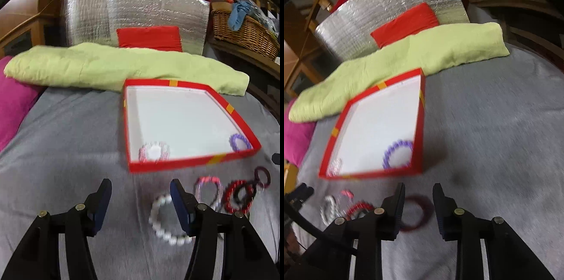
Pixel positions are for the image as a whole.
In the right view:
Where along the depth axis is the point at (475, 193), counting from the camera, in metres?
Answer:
0.134 metres
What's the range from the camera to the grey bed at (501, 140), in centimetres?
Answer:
16.0 centimetres
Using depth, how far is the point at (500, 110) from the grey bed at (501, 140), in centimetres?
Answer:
6.1 centimetres
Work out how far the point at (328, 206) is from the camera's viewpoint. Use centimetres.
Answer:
20.4 centimetres
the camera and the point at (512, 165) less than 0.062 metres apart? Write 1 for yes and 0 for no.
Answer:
0
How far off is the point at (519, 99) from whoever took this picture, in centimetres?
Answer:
18.4 centimetres
